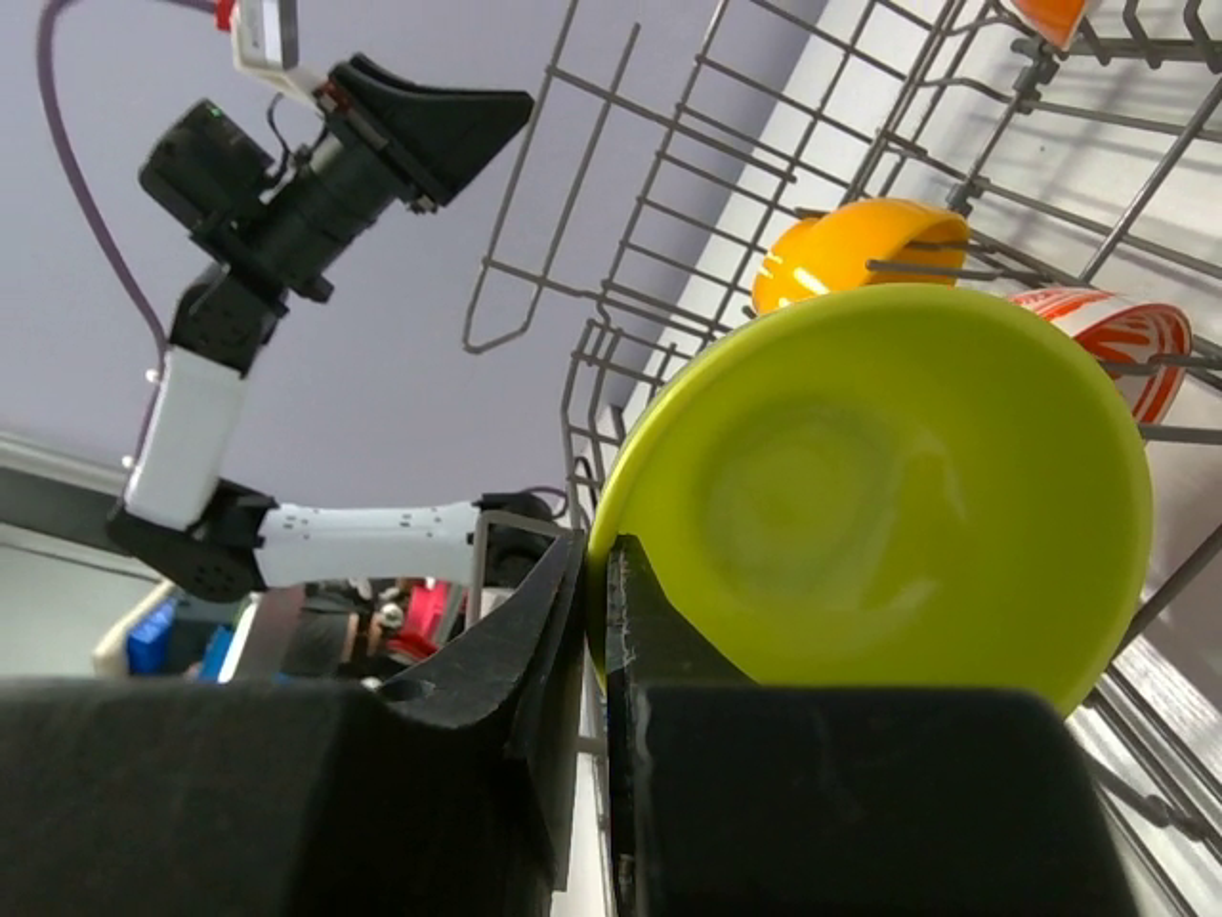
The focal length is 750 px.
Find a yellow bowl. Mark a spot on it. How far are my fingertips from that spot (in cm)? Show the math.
Where the fingertips would meet: pixel (599, 548), depth ≈ 14.9 cm
Yellow bowl: pixel (821, 256), depth ≈ 30.6 cm
Ahead = object depth - fingertip depth = 30.6 - 14.9 = 15.7 cm
Right of the fingertips ≈ 8.5 cm
Down from the fingertips ≈ -9.9 cm
Total distance = √(ahead² + right² + down²) = √(15.7² + 8.5² + (-9.9)²) = 20.4 cm
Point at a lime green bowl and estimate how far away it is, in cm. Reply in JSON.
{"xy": [888, 488], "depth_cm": 17.7}
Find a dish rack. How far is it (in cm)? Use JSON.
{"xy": [1072, 153], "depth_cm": 36.0}
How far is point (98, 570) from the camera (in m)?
2.71
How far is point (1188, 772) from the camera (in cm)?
22.6
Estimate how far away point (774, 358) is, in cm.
15.5
